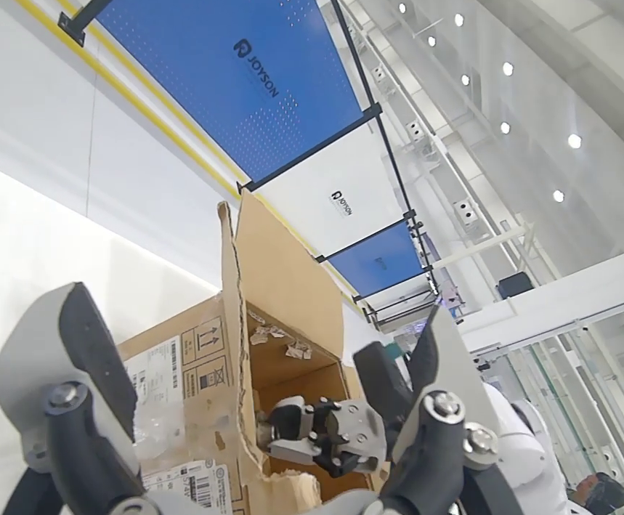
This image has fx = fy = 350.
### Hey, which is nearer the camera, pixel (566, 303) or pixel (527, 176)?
pixel (566, 303)

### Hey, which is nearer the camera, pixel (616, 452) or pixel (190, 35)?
pixel (190, 35)

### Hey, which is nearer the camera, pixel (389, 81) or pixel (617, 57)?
pixel (617, 57)

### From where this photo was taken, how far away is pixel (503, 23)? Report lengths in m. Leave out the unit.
6.44

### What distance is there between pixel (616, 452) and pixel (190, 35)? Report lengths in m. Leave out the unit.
7.96

